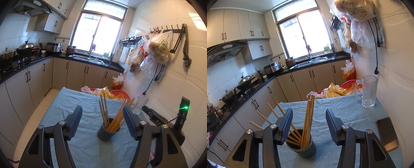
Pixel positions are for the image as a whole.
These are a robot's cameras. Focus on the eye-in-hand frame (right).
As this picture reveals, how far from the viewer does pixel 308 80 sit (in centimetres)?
151.3

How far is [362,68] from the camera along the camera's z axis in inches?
31.12

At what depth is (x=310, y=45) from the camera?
5.952 feet

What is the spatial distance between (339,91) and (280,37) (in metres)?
1.891

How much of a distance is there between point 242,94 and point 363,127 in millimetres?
1382

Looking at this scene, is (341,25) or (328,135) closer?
(328,135)

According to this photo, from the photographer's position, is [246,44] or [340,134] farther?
[246,44]

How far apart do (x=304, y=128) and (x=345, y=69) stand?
3.557 feet

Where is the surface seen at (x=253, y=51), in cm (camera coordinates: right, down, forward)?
(-111.9, -66.5, 131.7)

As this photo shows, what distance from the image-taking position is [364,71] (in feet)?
2.463

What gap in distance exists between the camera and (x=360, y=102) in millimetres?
401

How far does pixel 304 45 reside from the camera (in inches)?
73.14

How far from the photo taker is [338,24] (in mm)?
1074

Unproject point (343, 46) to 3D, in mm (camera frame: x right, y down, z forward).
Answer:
(596, -683, 1335)

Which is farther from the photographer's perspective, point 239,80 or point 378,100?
point 239,80

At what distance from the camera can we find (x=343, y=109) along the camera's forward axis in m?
0.405

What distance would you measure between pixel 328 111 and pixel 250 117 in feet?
3.846
